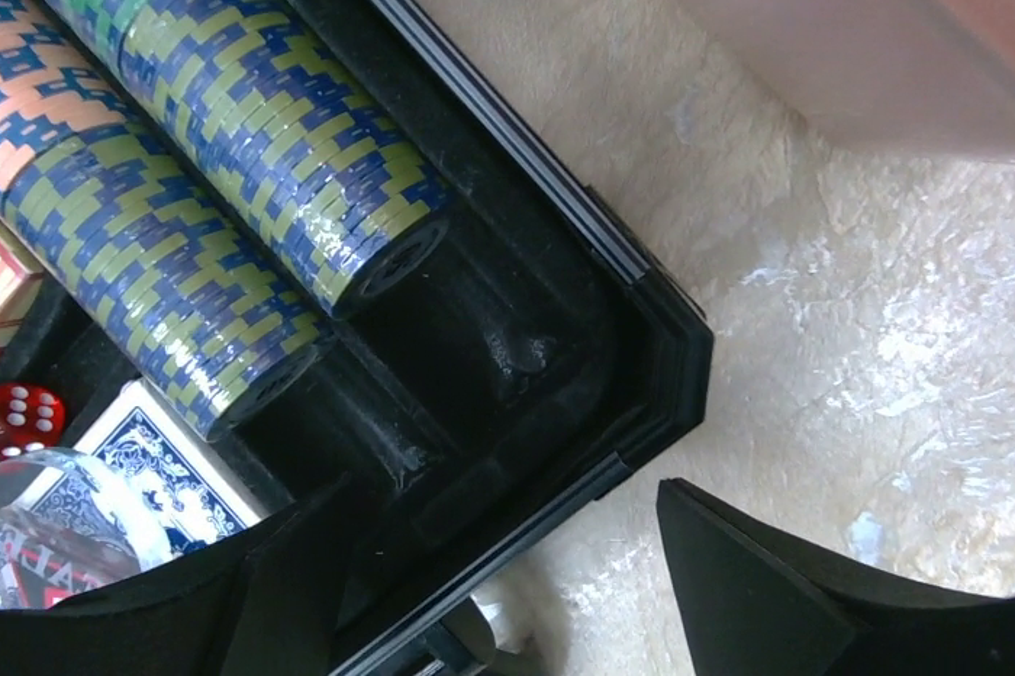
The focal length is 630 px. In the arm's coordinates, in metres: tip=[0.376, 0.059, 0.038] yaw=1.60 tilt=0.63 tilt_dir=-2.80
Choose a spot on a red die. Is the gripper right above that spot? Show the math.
Red die: at (12, 419)
Going straight down, the gripper lands at: (507, 490)
Gap right in the picture ≈ -0.140 m
Gap up in the picture ≈ 0.010 m
Picture right, in the arm's axes = (cos(yaw), sin(yaw)) = (cos(1.60), sin(1.60)) = (-0.029, 1.000)
Picture up, in the arm's axes = (-sin(yaw), cos(yaw)) = (-1.000, -0.029)
Move = gap right · picture right + gap up · picture up = -0.140 · (-0.029, 1.000) + 0.010 · (-1.000, -0.029) = (-0.006, -0.140) m
Target = tip + move = (0.376, 0.059) + (-0.006, -0.140) = (0.370, -0.081) m
Distance to move = √((-0.006)² + (-0.140)²) = 0.140 m
Lined up (within 0.02 m)? 0.140 ≥ 0.02, so no
